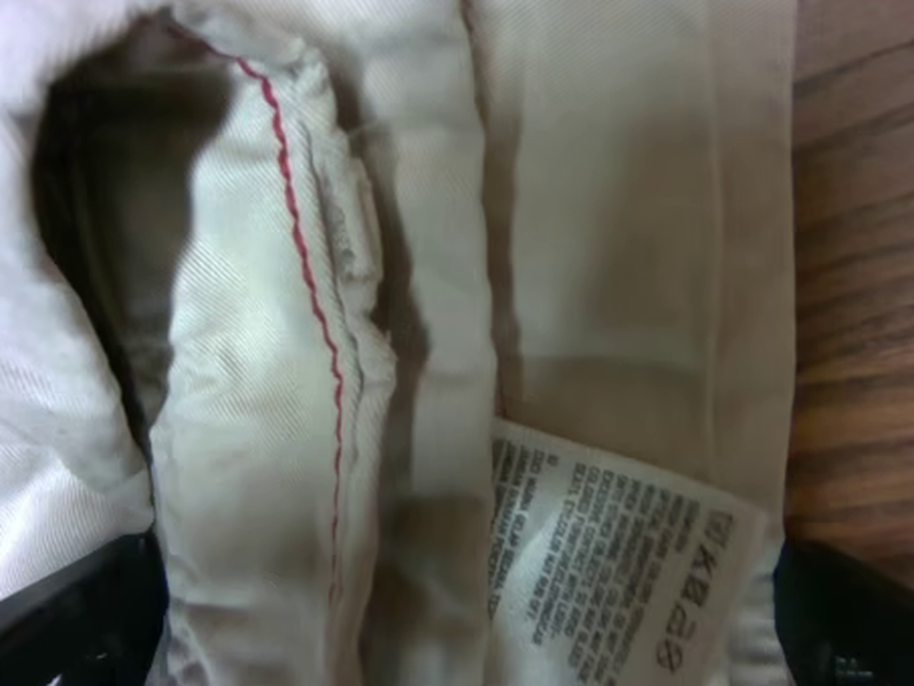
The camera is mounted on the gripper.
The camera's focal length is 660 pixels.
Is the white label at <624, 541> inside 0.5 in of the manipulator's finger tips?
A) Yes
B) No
B)
